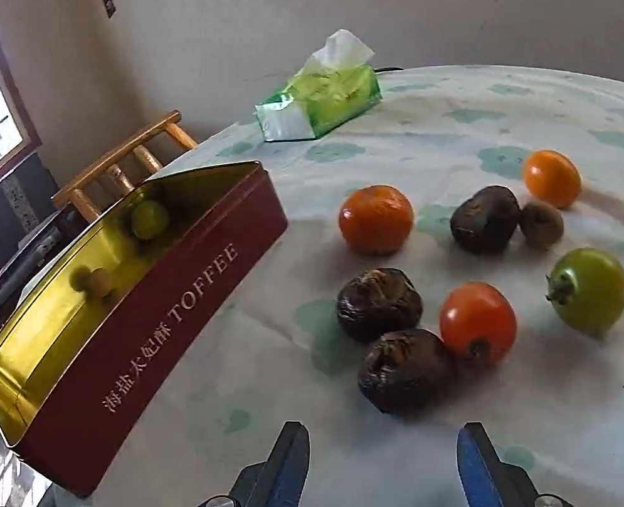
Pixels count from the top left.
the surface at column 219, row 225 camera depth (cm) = 23
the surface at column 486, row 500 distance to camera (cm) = 7
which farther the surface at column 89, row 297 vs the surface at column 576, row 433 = surface at column 89, row 297
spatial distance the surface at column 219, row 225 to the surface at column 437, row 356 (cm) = 15
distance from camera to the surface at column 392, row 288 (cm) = 16
